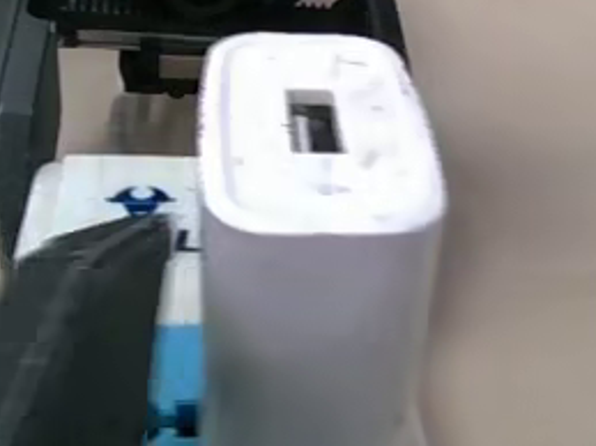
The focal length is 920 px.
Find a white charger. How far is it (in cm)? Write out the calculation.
Pixel: (318, 300)
Edge pixels: (203, 290), (431, 290)
Span in pixels = 431 − 203 = 228 px
Actual span ≈ 2.5 cm
Depth = focal length × actual span / span in pixels = 920 × 2.5 / 228 = 10.1 cm
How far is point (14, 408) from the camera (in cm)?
6.4
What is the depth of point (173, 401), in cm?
12.6
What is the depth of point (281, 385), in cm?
10.2
